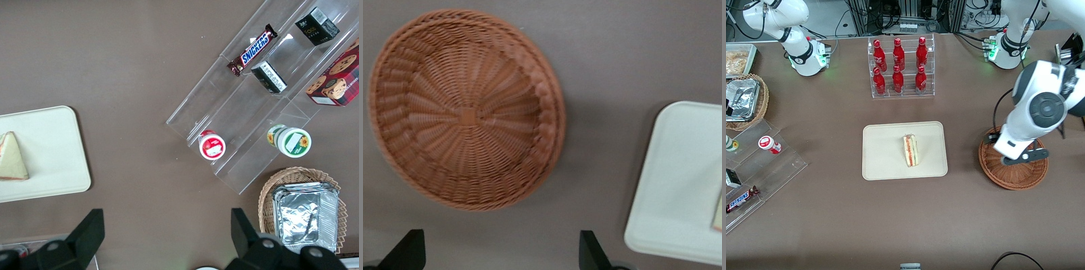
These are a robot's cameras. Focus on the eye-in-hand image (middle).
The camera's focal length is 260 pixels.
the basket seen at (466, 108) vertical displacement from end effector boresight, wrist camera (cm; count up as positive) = 7.2
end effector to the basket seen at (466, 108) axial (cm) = 26.3
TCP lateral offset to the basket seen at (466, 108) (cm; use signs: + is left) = 7.5
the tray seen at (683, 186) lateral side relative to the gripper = right
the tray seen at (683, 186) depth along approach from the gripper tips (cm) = 24.7
